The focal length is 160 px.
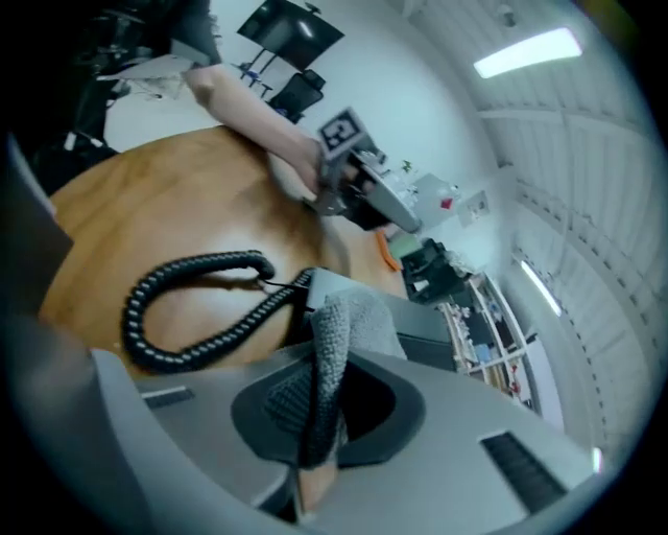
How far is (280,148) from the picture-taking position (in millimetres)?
201

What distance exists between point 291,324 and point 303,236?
0.379ft

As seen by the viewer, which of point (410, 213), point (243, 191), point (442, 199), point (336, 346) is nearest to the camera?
point (336, 346)

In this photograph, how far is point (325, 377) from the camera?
79mm

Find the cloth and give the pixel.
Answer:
(344, 323)

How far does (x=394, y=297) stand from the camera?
6.48 inches

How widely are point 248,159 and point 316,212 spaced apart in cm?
13.6

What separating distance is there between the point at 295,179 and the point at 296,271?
0.198 metres

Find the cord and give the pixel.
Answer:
[188,303]

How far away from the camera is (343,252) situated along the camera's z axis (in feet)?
0.901

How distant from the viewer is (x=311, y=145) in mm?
199

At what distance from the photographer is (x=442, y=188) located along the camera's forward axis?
5.713 ft

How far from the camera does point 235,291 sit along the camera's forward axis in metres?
0.107

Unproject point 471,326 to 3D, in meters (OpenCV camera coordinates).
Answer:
(2.408, 1.050, 2.137)

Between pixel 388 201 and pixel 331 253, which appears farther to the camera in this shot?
pixel 331 253

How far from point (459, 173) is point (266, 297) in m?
3.046

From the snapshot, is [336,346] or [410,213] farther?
[410,213]

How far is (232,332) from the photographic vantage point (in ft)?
0.280

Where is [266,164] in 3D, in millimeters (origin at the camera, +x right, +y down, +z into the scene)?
(-107, -163, 216)
